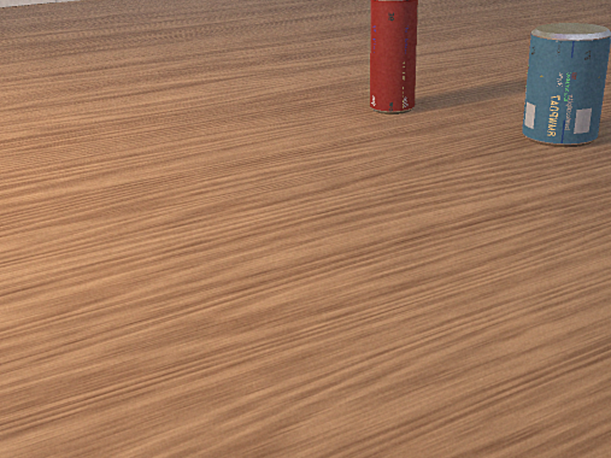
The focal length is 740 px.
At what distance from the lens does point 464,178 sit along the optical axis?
2.192 feet

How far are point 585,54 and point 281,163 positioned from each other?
0.995ft

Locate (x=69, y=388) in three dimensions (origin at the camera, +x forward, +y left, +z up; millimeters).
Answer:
(398, 128, -87)

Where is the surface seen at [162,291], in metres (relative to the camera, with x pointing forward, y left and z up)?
(0.495, 0.096, -0.042)

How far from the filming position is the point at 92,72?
1.142 metres

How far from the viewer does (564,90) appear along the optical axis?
0.713 metres

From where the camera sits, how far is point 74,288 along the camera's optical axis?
1.646 feet

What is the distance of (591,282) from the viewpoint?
0.487 meters

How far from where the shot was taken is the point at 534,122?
0.744 m

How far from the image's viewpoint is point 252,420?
370 mm

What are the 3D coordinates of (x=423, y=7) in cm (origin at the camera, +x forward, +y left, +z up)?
(164.6, -26.2, 49.1)

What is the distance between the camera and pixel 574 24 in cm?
74.2

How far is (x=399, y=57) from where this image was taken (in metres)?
0.837
